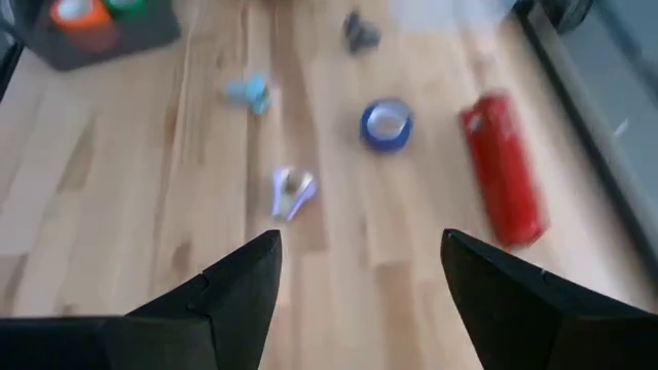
[request] Going left to right through the image, is the red stapler the first of the purple tape roll and the red stapler you would count?
[reply] No.
[request] Which half of the frame is the better place to drop a tool that must not touch the red stapler, right or left?
[reply] Left.
[request] Sideways bump of the purple tape roll with the gripper: trailing edge is left or right, camera view?
[reply] Left.
